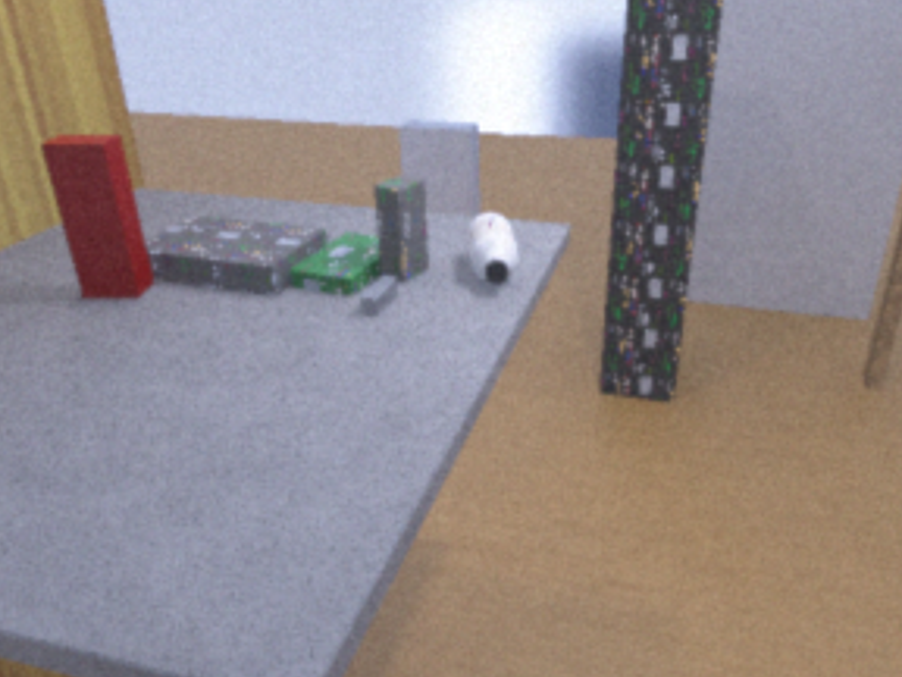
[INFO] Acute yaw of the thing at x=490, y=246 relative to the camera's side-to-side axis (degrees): 89 degrees
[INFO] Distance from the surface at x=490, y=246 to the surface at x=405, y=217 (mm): 115 millimeters
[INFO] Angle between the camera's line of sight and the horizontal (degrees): 28 degrees
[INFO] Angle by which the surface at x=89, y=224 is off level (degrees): 90 degrees
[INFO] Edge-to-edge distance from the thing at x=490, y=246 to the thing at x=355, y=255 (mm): 93 millimeters
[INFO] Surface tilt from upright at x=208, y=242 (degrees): 89 degrees
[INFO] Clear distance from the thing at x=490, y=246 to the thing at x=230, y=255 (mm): 201 millimeters
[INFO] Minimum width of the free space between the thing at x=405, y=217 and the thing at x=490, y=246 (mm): 56 millimeters
